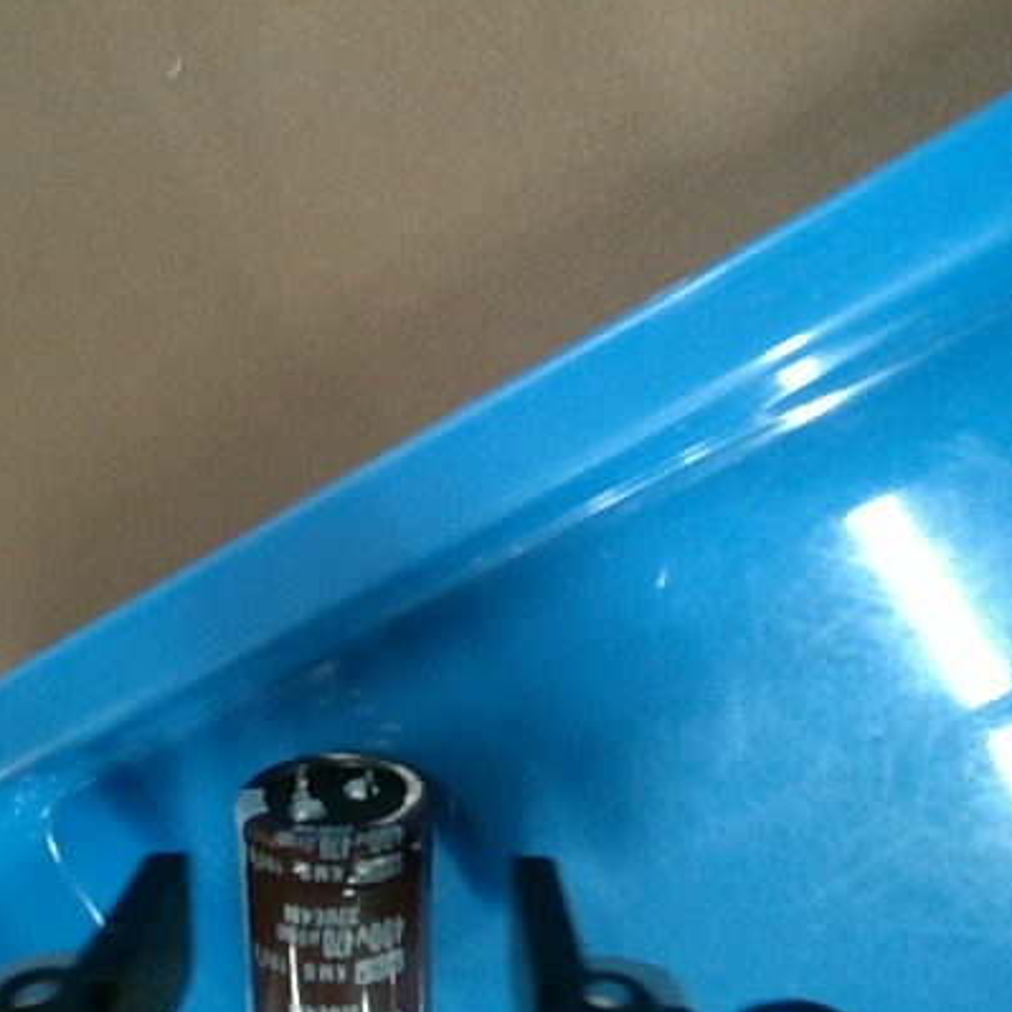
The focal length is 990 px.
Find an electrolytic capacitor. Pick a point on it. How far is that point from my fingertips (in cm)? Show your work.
Where the fingertips would meet: at (347, 940), depth: about 16.4 cm
Electrolytic capacitor: at (333, 929), depth: about 13.5 cm
Forward = object depth - fingertip depth = 13.5 - 16.4 = -2.9 cm
Right of the fingertips: about 0.0 cm
Down from the fingertips: about -1.2 cm
Total distance = sqrt(forward^2 + right^2 + down^2) = sqrt((-2.9)^2 + 0.0^2 + (-1.2)^2) = 3.1 cm
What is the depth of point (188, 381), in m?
0.154
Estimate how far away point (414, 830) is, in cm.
13.9
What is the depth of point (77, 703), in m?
0.136
